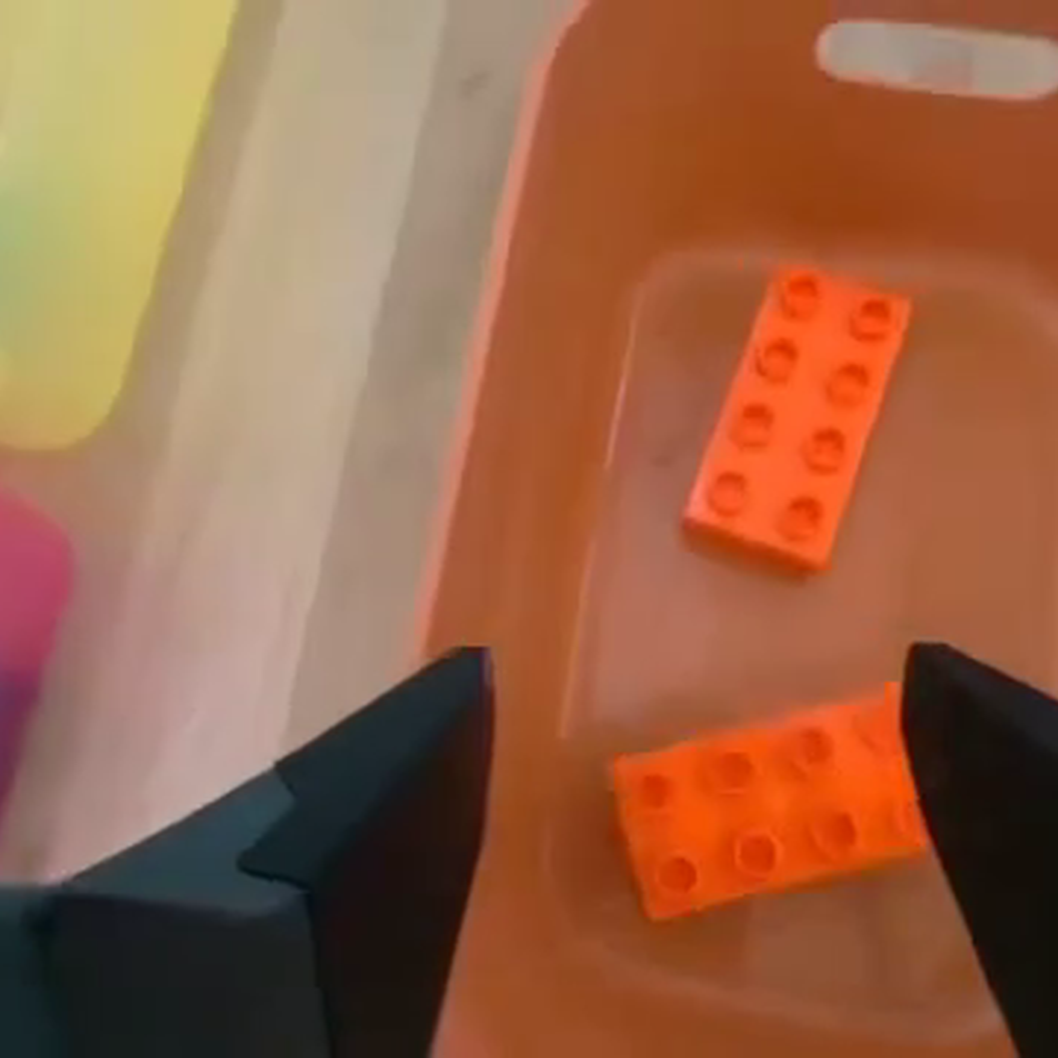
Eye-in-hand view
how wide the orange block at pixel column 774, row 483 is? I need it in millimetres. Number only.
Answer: 31
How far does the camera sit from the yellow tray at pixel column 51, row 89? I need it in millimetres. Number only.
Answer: 187
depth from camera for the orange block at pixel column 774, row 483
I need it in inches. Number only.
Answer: 7.8
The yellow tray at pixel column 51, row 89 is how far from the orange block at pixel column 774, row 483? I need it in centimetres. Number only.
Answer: 16.5
